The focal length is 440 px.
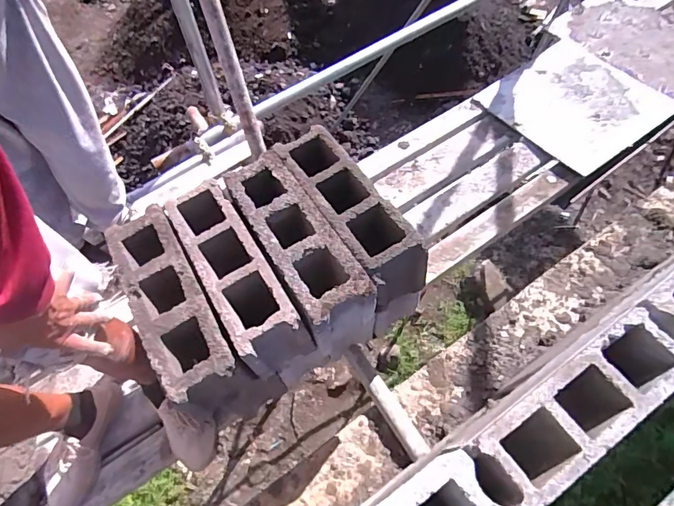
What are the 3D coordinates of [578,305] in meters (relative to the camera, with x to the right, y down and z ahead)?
(0.729, 0.160, 1.381)

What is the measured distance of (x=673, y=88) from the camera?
170.6 cm

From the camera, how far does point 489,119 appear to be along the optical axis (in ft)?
5.279

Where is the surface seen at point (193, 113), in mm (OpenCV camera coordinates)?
(-594, -577, 1761)

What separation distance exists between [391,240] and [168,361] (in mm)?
474

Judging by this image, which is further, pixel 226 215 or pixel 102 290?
pixel 226 215

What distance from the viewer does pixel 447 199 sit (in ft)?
4.782

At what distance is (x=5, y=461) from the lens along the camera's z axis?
3.366ft

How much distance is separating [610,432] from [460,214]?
0.806 meters

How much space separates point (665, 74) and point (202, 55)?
67.46 inches

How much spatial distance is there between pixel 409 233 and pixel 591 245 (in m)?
0.935

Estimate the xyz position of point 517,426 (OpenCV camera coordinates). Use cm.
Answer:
(29.2, 28.2, 73.5)

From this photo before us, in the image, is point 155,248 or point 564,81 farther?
point 564,81

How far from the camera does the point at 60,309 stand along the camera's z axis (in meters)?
0.565

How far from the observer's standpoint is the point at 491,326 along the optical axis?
4.389 feet

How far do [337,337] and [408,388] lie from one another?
15.46 inches

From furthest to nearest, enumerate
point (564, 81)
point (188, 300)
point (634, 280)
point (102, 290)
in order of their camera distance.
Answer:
point (564, 81) > point (634, 280) > point (188, 300) > point (102, 290)

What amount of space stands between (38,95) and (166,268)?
43.5 centimetres

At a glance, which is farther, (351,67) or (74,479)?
(351,67)

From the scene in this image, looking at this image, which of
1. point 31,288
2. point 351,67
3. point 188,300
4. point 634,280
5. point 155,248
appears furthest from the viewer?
point 351,67

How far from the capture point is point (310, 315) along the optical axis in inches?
30.89

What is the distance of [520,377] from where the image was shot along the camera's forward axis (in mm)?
1227

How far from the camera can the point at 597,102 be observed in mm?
1644
